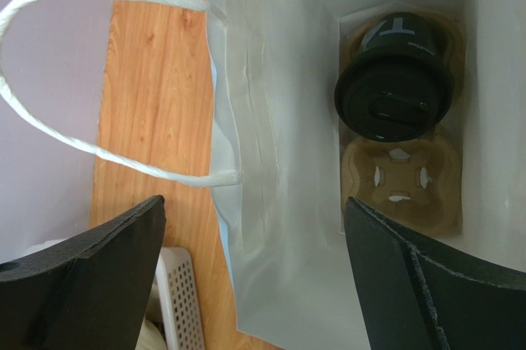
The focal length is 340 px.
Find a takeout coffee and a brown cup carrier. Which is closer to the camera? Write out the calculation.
Takeout coffee: pixel (393, 80), depth ~ 24.9 cm
Brown cup carrier: pixel (400, 182), depth ~ 36.4 cm
Comparison: 24.9 < 36.4
Closer: takeout coffee
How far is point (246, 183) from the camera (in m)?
0.173
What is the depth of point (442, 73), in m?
0.245
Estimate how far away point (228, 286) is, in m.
0.467
